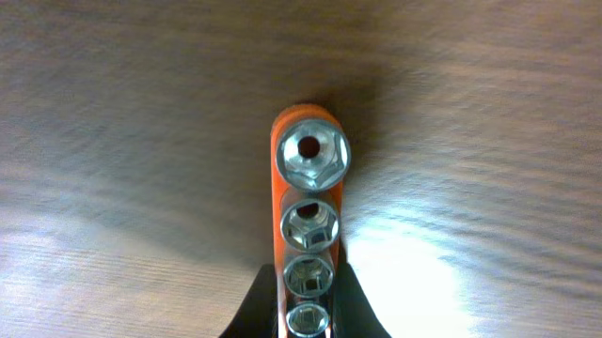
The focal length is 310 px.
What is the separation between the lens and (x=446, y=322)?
0.102 metres

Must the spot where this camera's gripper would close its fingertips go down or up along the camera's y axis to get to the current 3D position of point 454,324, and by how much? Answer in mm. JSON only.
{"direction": "down", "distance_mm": 18}

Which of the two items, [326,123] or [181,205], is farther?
[181,205]

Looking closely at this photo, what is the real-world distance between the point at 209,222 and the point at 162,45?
0.052 m

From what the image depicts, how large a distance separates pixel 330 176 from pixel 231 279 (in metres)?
0.056

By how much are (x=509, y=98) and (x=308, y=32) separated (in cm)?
5.6

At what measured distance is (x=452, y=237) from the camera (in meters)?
0.092

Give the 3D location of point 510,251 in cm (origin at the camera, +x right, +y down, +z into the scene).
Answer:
(6.5, 2.6, 9.3)

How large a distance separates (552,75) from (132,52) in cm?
11.0

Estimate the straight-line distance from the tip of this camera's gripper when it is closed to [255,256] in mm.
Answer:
15

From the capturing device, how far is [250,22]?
3.04 inches

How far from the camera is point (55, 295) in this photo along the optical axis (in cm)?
10.7

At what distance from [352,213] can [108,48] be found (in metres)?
0.082

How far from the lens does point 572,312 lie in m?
0.099

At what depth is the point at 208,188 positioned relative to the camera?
0.091 m

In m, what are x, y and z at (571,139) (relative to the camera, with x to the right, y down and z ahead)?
(0.074, -0.008, 0.082)

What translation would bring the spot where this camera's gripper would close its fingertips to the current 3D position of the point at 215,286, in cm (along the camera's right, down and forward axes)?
(-2.8, 0.5, 0.8)

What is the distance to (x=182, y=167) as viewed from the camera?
90 mm

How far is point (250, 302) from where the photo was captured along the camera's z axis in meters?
0.068

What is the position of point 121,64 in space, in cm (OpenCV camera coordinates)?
(-4.8, -2.8, 8.2)

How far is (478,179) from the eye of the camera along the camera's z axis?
3.42 inches

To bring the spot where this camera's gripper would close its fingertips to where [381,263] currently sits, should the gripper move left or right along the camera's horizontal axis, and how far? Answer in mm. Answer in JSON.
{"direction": "right", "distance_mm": 27}

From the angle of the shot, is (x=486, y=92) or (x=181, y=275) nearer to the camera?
(x=486, y=92)

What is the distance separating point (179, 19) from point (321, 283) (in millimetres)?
77
